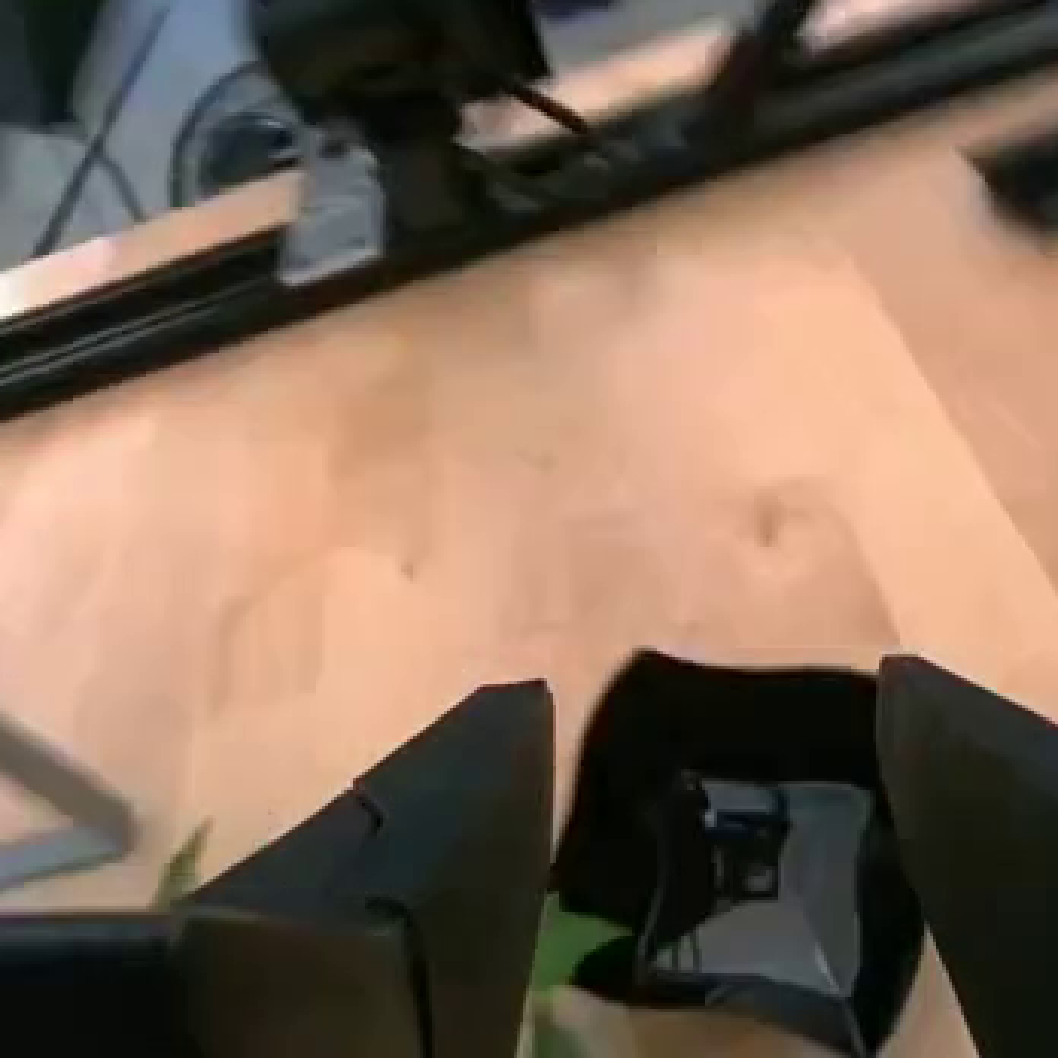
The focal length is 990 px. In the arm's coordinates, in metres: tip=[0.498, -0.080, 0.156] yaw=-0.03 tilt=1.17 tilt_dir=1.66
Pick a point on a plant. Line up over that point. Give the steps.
Plant: pixel (573, 940)
Where the gripper would land: below the image
Gap right in the image ≈ -0.061 m
Gap up in the image ≈ 0.040 m
Image right, in the arm's axes = (cos(yaw), sin(yaw)) = (cos(-0.03), sin(-0.03)) = (1.000, -0.030)
Image up, in the arm's axes = (-sin(yaw), cos(yaw)) = (0.030, 1.000)
Move = gap right × image right + gap up × image up = -0.061 × (1.000, -0.030) + 0.040 × (0.030, 1.000) = (-0.060, 0.042) m
Target = tip + move = (0.498, -0.080) + (-0.060, 0.042) = (0.438, -0.038) m
Distance to move = √((-0.060)² + 0.042²) = 0.073 m
Lined up to begin with (within 0.02 m)? 0.073 ≥ 0.02, so no
